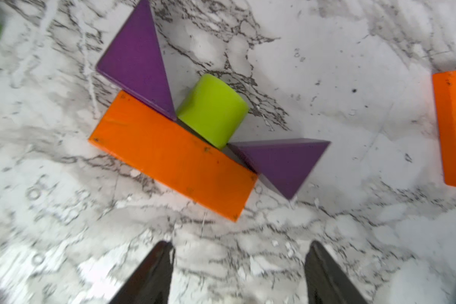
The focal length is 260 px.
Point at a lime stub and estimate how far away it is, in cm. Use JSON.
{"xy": [212, 110], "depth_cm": 14.3}
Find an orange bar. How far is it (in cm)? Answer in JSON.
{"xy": [172, 155], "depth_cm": 13.8}
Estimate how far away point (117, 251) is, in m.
0.141
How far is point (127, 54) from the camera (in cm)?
11.8
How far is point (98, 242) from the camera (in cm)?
13.8
